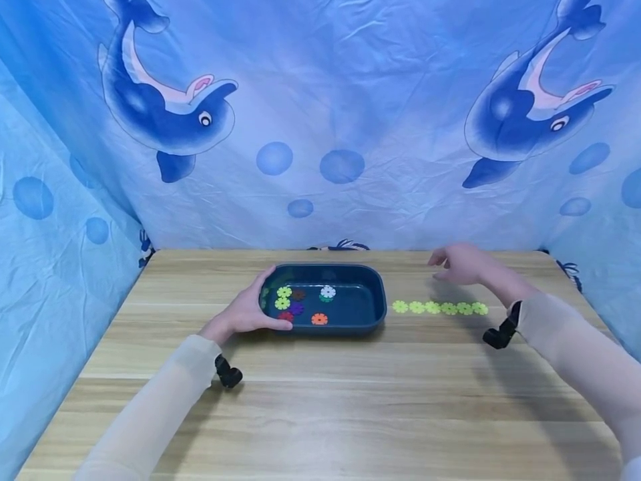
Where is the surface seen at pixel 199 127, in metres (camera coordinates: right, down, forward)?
(-0.217, -0.224, 0.551)

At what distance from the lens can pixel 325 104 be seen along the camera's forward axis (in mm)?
516

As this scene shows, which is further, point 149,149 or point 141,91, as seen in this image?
point 149,149

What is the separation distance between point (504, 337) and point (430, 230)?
34.4cm

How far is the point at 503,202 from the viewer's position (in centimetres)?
66.4

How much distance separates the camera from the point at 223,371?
1.620 feet

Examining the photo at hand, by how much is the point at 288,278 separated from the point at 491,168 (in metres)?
0.491

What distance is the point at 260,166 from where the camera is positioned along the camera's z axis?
61.3 centimetres

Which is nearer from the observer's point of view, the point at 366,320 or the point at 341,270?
the point at 366,320

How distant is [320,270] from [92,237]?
0.472 meters

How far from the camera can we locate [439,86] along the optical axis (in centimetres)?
49.8

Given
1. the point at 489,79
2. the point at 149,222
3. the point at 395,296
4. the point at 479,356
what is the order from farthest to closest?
1. the point at 149,222
2. the point at 395,296
3. the point at 479,356
4. the point at 489,79

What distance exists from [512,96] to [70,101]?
77.0cm

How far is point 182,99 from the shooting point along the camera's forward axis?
513 mm

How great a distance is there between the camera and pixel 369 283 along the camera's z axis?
0.697 m

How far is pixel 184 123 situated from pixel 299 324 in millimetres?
469

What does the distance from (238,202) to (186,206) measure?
0.123m

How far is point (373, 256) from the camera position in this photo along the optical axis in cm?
78.8

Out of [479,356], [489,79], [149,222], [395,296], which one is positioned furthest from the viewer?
[149,222]

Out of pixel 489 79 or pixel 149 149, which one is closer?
pixel 489 79

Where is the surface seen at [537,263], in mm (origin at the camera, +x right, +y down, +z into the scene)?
(537, 62, 776)

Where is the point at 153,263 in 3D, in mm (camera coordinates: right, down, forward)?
(-417, 64, 769)

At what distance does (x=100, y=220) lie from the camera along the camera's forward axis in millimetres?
629
